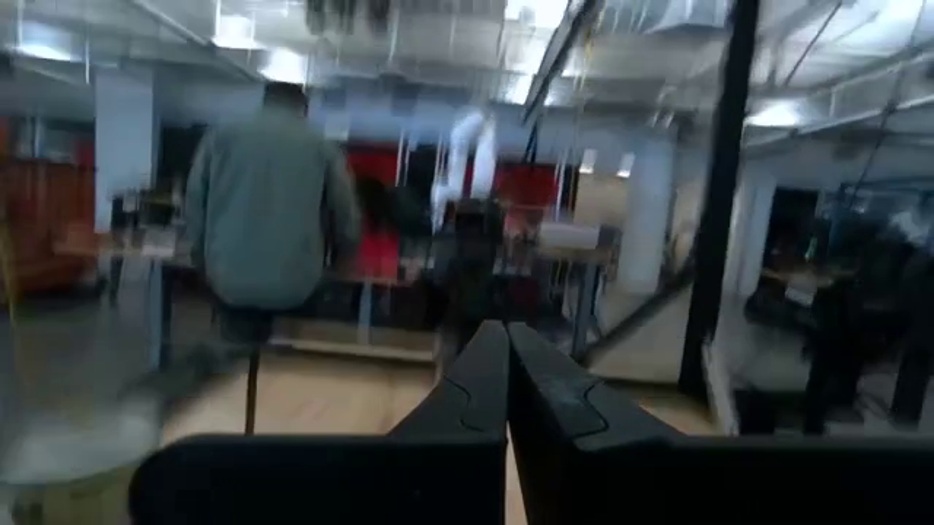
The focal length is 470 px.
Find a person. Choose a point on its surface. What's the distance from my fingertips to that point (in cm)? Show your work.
Where the fingertips would meet: at (514, 349), depth ≈ 11.0 cm
Person: at (270, 204), depth ≈ 184.1 cm
Forward = object depth − fingertip depth = 184.1 − 11.0 = 173.1 cm
Right of the fingertips ≈ -79.0 cm
Down from the fingertips ≈ -26.2 cm
Distance = √(forward² + right² + down²) = √(173.1² + (-79.0)² + (-26.2)²) = 192.1 cm
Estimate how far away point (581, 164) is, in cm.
488.8
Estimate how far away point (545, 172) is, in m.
4.88
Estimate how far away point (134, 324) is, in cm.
368.8
